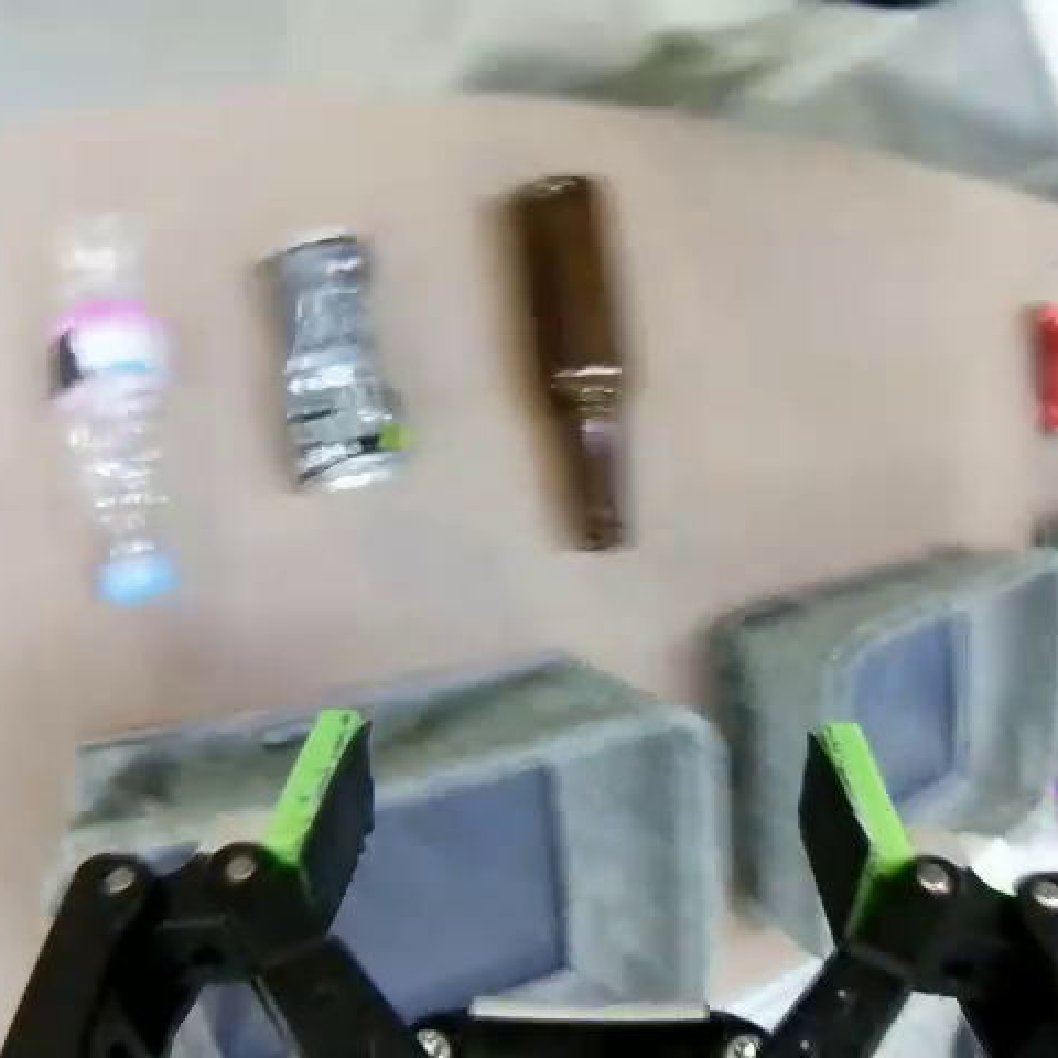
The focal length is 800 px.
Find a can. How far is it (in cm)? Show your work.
Location: (344, 424)
Endpoints: (321, 235), (352, 487)
Size in the image = sqrt((352 - 321)^2 + (487 - 235)^2) = 254 px
True size ≈ 11.8 cm
Distance = focal length * true size / size in the image = 800 * 11.8 / 254 = 37.2 cm
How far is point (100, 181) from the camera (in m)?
0.337
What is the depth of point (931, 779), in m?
0.565
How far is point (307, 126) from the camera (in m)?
0.380
